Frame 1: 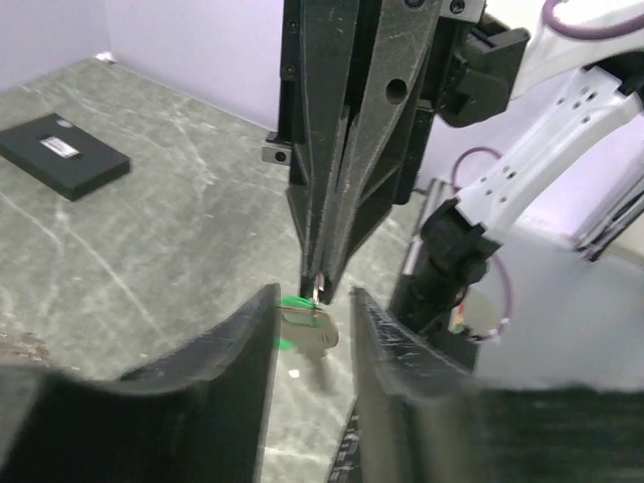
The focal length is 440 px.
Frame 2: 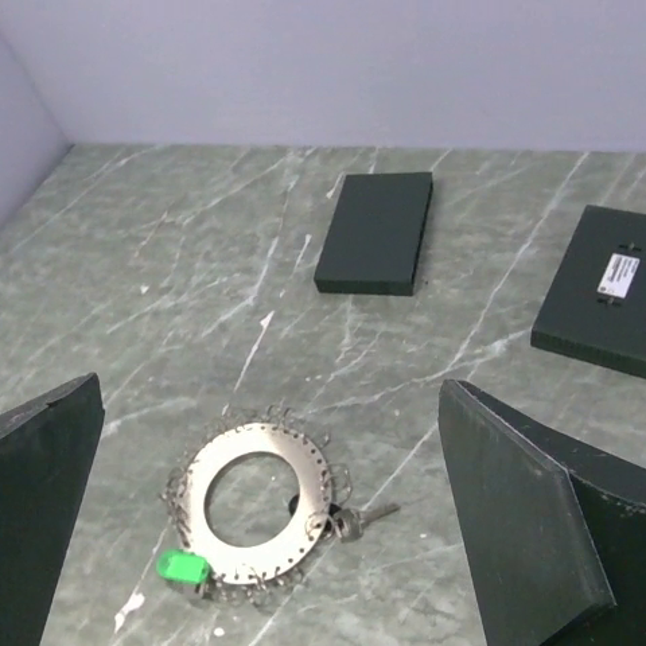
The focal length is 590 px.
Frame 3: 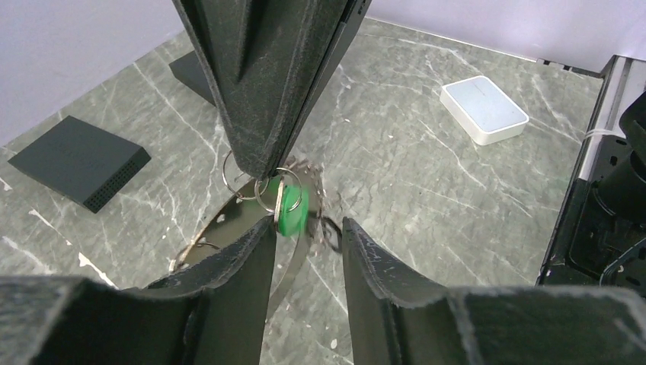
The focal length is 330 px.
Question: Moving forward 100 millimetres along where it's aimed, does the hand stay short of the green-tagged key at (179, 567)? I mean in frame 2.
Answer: No

